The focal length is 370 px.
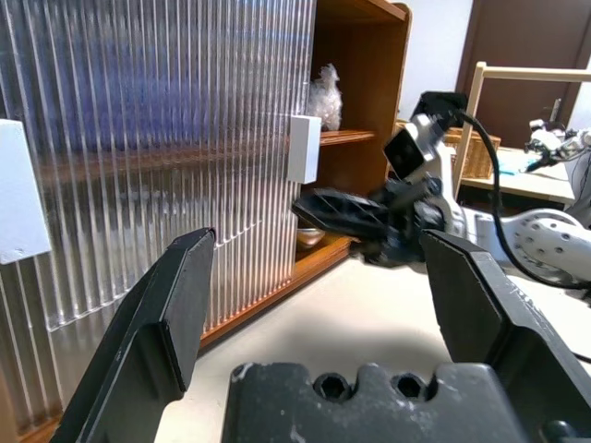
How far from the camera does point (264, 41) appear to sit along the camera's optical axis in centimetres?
28.9

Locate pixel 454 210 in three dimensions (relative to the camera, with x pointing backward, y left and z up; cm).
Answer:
(-31.0, -13.6, 1.1)

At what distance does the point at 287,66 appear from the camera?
32.0 cm

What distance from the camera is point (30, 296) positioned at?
19.4 cm

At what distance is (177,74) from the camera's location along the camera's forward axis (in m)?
0.23

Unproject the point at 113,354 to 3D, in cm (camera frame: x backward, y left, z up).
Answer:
(-6.4, 3.2, -2.3)

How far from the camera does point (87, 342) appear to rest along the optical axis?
226 mm

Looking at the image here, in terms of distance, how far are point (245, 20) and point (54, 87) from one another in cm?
14.7

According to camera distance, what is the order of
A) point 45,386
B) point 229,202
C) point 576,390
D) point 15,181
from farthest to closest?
point 229,202
point 45,386
point 15,181
point 576,390

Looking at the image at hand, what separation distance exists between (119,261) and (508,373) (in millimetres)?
221

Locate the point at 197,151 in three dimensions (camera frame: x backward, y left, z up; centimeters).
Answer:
(-26.1, 7.0, 5.1)

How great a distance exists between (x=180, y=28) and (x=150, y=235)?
13.5 cm

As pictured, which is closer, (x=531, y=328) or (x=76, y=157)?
(x=531, y=328)

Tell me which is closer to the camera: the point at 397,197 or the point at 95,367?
the point at 95,367

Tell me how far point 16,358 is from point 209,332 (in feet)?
0.46

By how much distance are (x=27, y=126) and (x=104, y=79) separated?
1.87 inches

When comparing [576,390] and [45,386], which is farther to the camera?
[45,386]

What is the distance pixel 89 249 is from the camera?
213mm

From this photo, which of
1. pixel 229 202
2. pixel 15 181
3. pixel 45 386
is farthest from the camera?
pixel 229 202

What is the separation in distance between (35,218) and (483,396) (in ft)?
0.63

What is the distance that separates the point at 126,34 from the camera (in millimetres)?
202

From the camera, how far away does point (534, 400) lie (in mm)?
69

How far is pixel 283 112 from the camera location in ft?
1.07
